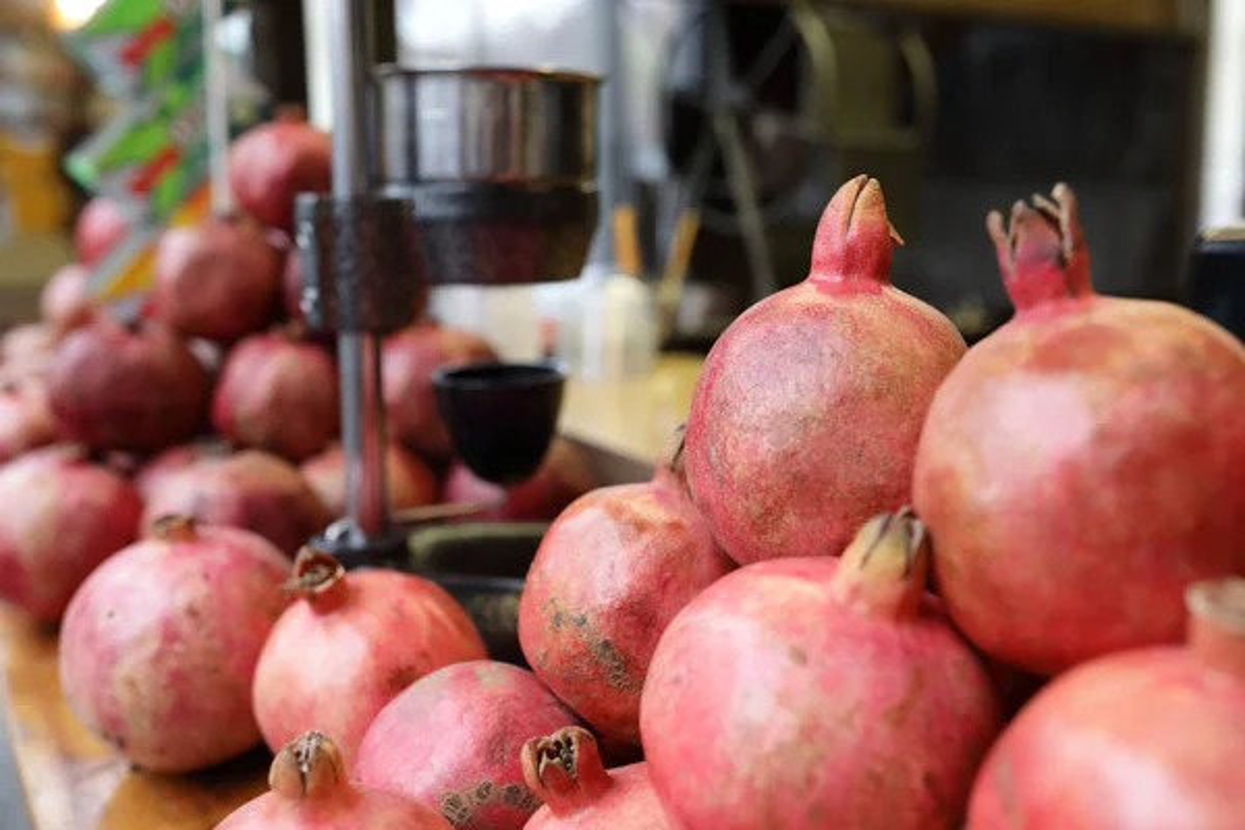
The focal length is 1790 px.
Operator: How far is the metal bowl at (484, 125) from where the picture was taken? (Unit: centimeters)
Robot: Estimated at 91.4 cm.
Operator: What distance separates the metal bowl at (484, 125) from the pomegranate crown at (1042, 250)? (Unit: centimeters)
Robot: They're about 44.1 cm apart.
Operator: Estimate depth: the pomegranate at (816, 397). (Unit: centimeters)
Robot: About 58.5 cm.
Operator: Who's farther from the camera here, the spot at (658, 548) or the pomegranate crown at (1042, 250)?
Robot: That would be the spot at (658, 548).
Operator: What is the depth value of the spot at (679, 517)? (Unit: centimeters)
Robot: Somewhere near 65.2 cm.
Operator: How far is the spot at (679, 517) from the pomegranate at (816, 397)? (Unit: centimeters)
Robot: About 9.1 cm, straight-line.
